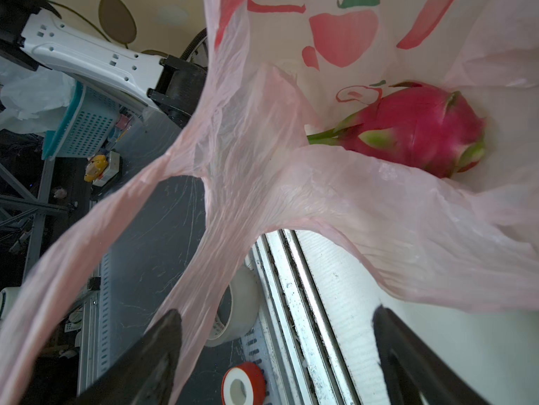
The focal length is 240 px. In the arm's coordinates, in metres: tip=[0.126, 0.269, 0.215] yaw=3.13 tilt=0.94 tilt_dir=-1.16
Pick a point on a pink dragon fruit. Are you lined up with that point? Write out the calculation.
Pink dragon fruit: pixel (420, 129)
Going straight down, the gripper lands at: (367, 297)
Offset right in the image ~ 0.077 m
Offset up in the image ~ 0.135 m
Image right, in the arm's axes = (cos(yaw), sin(yaw)) = (cos(3.13), sin(3.13)) = (-1.000, 0.012)
Image up, in the arm's axes = (-sin(yaw), cos(yaw)) = (-0.012, -1.000)
Move = offset right * image right + offset up * image up = 0.077 * (-1.000, 0.012) + 0.135 * (-0.012, -1.000) = (-0.079, -0.134) m
New position = tip + move = (0.126, 0.269) + (-0.079, -0.134) = (0.047, 0.135) m
Length of the move = sqrt((-0.079)**2 + (-0.134)**2) = 0.156 m
Lined up (within 0.02 m)? 0.156 >= 0.02, so no
